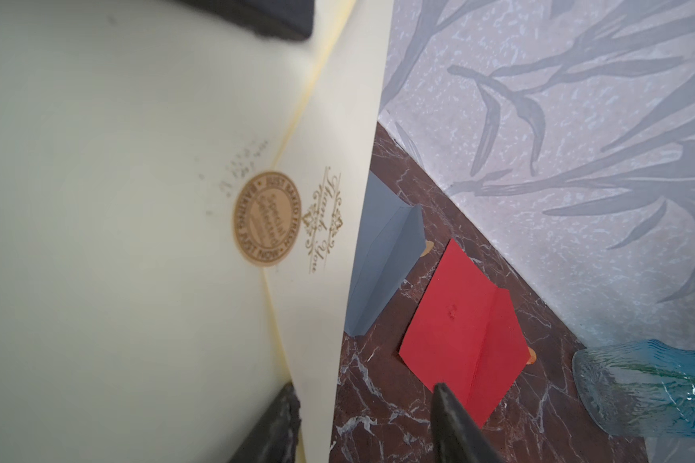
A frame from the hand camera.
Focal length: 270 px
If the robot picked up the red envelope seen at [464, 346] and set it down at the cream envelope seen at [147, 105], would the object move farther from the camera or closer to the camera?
closer

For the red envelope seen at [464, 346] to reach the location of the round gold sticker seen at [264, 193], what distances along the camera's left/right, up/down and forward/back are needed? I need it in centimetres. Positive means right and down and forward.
(-16.1, -14.4, -29.4)

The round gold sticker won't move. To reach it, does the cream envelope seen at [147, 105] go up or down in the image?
down

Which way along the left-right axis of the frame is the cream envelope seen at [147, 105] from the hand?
left

